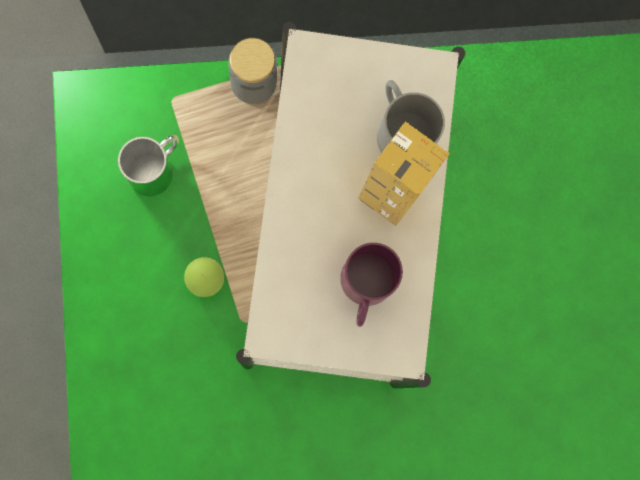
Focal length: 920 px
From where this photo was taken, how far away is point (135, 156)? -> 1.7 m
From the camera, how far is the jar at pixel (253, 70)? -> 1.6 m
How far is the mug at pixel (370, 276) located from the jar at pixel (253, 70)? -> 0.5 m
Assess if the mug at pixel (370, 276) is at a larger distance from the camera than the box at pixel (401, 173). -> yes
